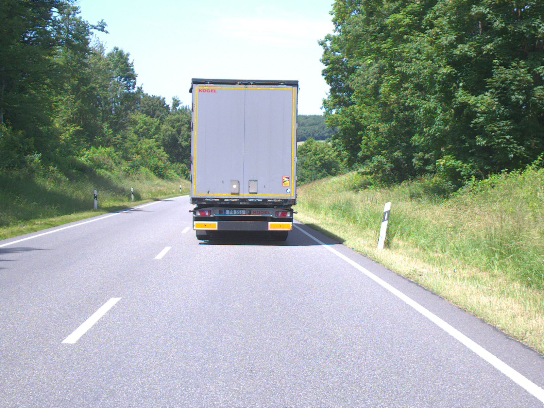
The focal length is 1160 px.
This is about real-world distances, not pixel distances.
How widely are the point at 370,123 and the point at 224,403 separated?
68.0 m

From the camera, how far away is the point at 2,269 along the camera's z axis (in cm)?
1977

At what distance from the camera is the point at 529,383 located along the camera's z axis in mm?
9080

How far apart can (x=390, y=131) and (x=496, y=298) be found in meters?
47.0

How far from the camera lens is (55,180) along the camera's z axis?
237ft

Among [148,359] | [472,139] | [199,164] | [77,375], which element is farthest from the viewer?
[472,139]

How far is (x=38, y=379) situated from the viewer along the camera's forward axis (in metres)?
9.06

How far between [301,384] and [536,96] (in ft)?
93.5

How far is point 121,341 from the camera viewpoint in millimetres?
11219

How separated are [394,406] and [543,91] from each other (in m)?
29.3

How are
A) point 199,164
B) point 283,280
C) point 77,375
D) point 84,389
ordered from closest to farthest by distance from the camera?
point 84,389
point 77,375
point 283,280
point 199,164

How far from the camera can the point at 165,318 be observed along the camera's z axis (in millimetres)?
12985

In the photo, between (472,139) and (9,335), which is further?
(472,139)

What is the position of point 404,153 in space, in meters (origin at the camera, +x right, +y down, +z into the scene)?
(6.87, -2.60, 60.30)

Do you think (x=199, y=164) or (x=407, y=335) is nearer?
(x=407, y=335)

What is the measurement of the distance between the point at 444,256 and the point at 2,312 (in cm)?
1185

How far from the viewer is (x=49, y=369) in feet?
31.1

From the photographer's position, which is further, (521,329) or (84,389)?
(521,329)

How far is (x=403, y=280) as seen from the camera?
18515 mm

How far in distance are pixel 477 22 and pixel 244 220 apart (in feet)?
63.1

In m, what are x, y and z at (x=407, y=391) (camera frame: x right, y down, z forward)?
(1.02, 1.39, 8.73)

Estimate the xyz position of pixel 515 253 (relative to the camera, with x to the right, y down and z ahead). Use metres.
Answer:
(4.16, 0.83, 19.94)

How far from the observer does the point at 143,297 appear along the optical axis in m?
15.3
